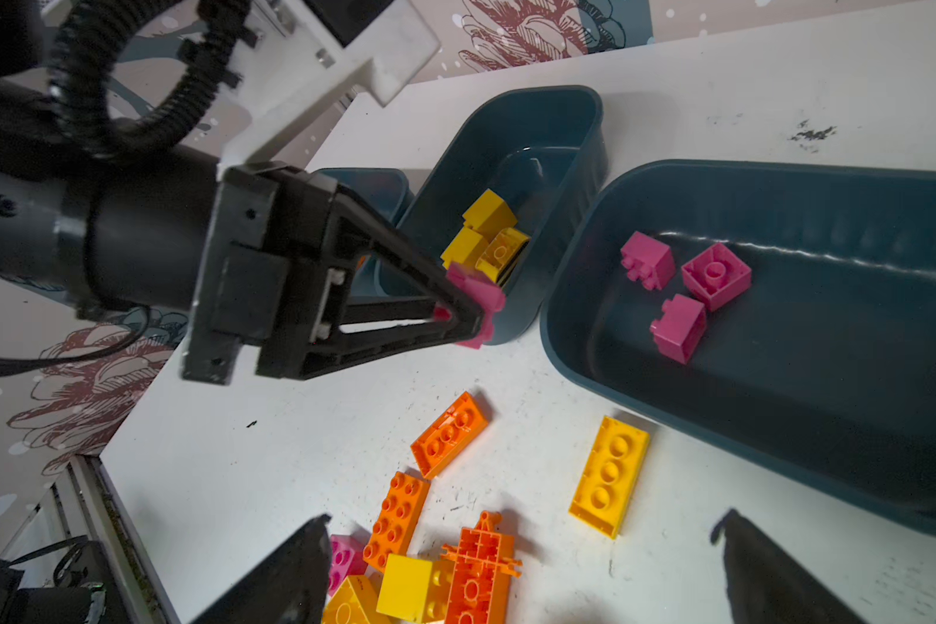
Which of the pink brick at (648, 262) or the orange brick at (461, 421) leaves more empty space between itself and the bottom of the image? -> the pink brick
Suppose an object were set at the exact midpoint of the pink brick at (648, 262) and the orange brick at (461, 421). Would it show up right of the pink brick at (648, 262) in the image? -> no
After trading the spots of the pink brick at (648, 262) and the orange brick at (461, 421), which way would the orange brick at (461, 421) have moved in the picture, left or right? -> right
